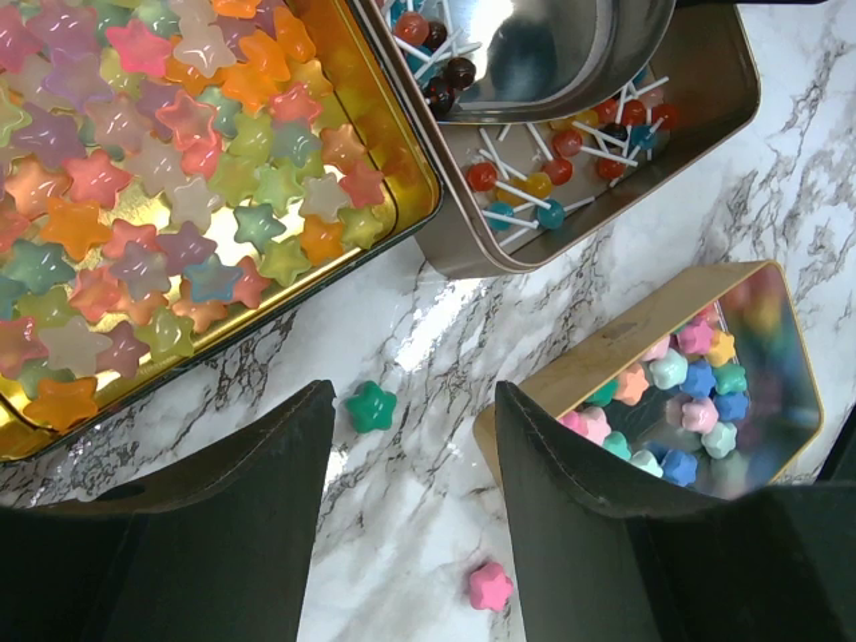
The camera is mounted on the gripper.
I'm about to grab the loose green star near 372,405. How wide is it? Use centimeters. -> about 2.2 centimetres
What is the Euclidean distance between the loose green star near 372,405 and the loose pink star near 491,583? Use centimeters. -> about 11.2 centimetres
